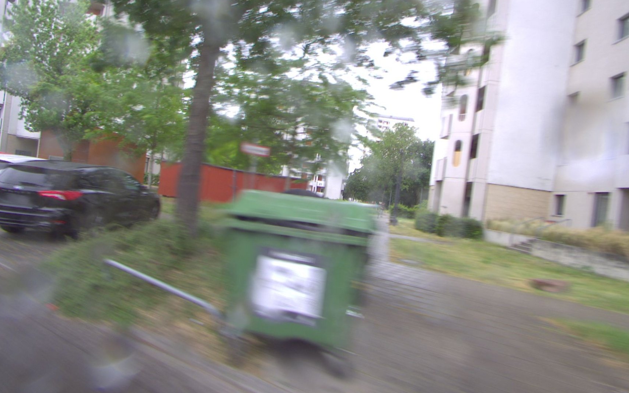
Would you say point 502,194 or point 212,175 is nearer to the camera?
point 502,194

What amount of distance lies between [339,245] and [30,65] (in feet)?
72.4

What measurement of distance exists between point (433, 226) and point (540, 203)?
5.79 m

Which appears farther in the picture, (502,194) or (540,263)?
(502,194)

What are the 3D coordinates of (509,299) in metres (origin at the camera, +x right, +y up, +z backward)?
(3.53, -1.79, -6.61)

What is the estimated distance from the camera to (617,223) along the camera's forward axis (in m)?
15.2

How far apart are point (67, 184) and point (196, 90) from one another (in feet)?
10.2

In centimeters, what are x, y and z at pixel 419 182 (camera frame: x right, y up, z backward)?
(2250, 288, -7818)

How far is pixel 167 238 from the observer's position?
531 cm

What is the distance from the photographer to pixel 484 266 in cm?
1006

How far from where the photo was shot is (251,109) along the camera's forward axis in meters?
13.5

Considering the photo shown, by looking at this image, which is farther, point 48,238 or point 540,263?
point 540,263

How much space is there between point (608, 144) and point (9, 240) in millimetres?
22147

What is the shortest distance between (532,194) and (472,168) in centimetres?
340

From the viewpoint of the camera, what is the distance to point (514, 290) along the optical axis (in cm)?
738

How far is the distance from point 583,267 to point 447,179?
11.7 meters

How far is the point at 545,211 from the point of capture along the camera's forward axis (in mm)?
20175

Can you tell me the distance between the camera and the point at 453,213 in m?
21.6

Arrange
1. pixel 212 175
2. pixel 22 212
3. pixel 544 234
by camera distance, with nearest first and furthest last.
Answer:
pixel 22 212 → pixel 544 234 → pixel 212 175

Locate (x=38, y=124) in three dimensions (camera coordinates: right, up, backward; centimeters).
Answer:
(-1438, 362, -1880)

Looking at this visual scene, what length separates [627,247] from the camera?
10.6 m

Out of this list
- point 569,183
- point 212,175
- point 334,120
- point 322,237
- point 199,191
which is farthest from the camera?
point 212,175

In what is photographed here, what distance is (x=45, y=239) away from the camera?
22.9 ft
